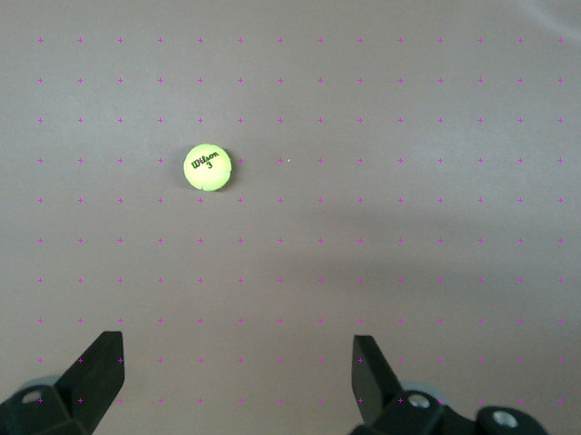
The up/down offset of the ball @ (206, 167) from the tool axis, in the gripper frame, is 87 mm up.
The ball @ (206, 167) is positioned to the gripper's left.
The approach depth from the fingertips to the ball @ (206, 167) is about 392 mm.
